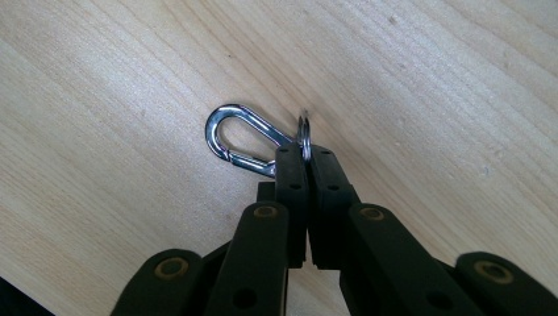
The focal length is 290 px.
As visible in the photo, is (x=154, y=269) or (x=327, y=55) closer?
(x=154, y=269)

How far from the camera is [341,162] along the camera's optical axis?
118mm

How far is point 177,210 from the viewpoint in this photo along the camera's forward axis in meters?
0.124

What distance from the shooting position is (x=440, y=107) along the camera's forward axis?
0.370 feet

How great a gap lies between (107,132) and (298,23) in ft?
0.291

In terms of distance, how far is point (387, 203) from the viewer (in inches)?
4.77

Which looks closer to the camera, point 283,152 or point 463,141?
point 283,152

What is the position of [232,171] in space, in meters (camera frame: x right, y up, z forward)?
(-0.019, -0.006, 0.120)

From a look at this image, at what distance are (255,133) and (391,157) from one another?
5.6 centimetres

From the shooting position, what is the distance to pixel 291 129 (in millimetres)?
116

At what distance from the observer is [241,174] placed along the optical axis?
0.120 metres

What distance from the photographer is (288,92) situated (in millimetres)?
113

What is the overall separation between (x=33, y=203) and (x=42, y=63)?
0.060 m

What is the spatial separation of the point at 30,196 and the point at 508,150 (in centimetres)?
20.3

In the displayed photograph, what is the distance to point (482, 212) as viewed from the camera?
121 millimetres

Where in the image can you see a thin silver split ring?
(303, 136)

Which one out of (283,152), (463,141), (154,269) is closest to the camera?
(154,269)

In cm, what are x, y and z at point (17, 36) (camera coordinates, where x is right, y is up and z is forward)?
(-10.2, 4.8, 11.2)

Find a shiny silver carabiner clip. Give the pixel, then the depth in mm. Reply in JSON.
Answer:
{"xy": [242, 138], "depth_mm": 118}
